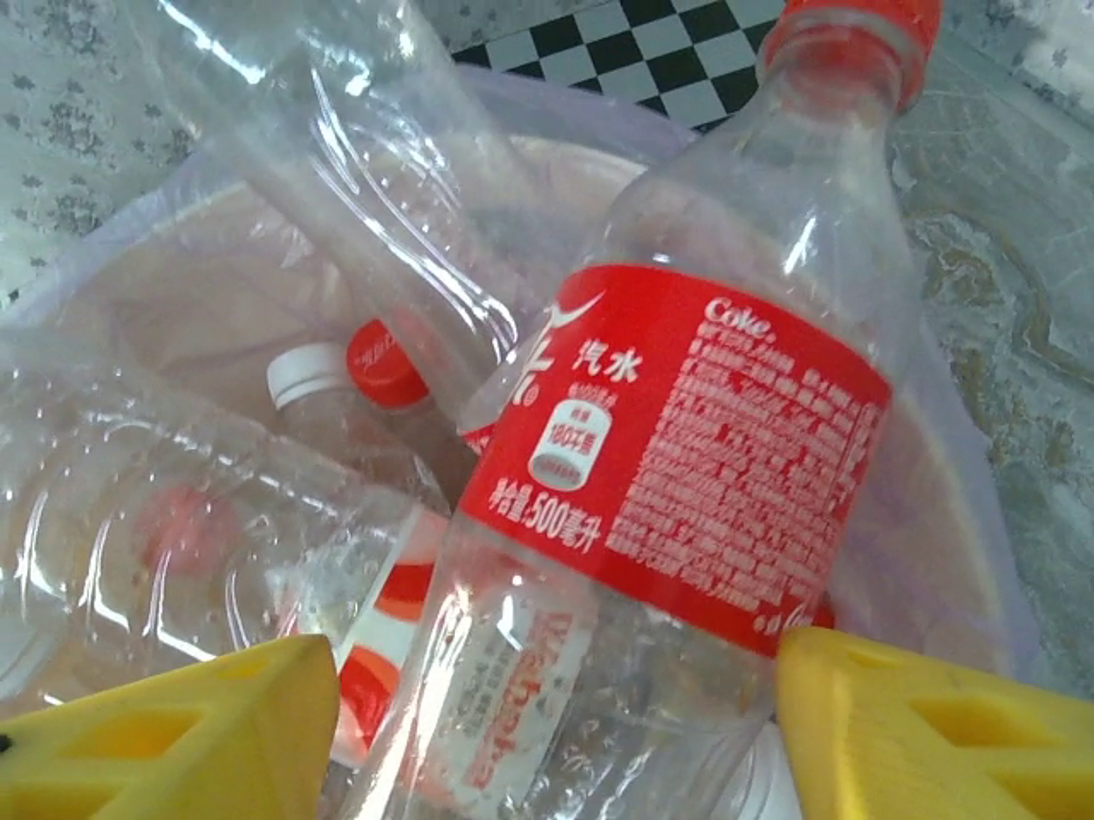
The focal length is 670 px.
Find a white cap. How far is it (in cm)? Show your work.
Location: (313, 368)
Endpoints: (267, 384), (345, 361)
Span in pixels = sqrt((345 - 267)^2 + (384 - 361)^2) = 81 px
Real span ≈ 2.9 cm
Depth = focal length * real span / span in pixels = 670 * 2.9 / 81 = 24.0 cm
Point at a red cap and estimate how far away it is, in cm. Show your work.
Location: (382, 371)
Endpoints: (357, 334), (404, 405)
Span in pixels = sqrt((404 - 357)^2 + (405 - 334)^2) = 85 px
Real span ≈ 3.0 cm
Depth = focal length * real span / span in pixels = 670 * 3.0 / 85 = 23.6 cm
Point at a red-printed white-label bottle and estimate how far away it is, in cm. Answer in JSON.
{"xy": [646, 528], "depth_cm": 8.9}
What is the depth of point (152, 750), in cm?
7.1
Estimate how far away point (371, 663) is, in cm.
13.5
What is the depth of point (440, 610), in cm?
10.5
